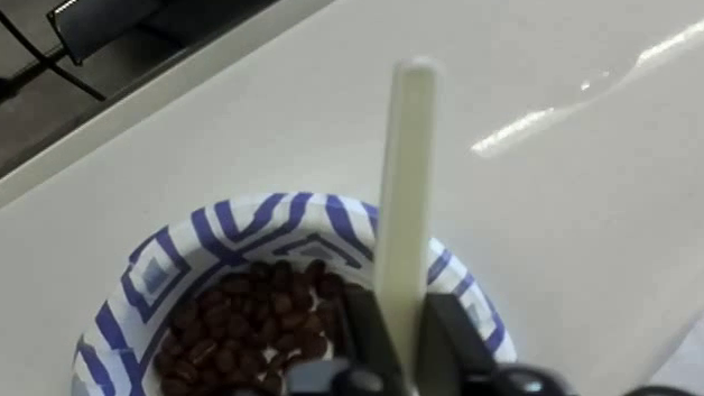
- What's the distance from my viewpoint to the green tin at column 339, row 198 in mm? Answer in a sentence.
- This photo doesn't show any green tin.
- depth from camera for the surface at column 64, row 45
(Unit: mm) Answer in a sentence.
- From where the picture was taken, the surface at column 64, row 45 is about 1052 mm away.
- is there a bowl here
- Yes.
